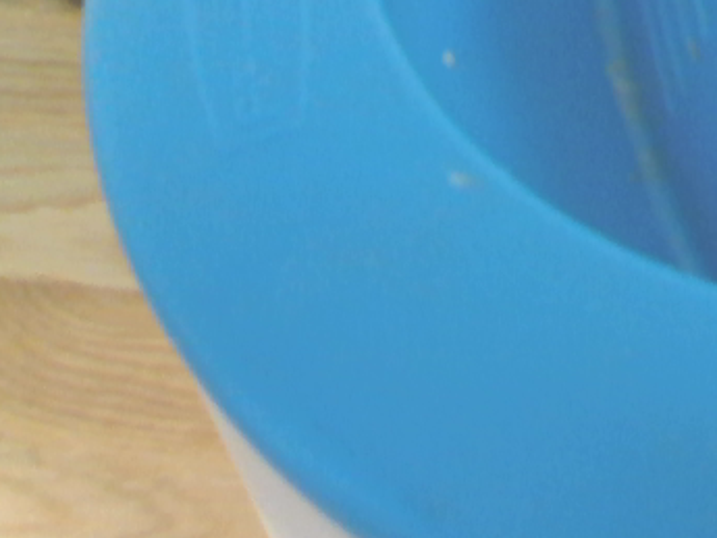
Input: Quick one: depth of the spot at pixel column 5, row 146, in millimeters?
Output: Roughly 385 mm
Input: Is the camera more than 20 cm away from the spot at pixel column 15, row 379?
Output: Yes
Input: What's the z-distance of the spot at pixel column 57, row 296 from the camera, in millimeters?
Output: Roughly 357 mm
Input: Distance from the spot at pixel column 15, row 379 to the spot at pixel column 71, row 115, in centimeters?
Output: Roughly 9 cm
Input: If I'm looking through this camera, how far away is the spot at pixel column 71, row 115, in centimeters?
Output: Roughly 39 cm
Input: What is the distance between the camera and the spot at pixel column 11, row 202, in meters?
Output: Roughly 0.37 m
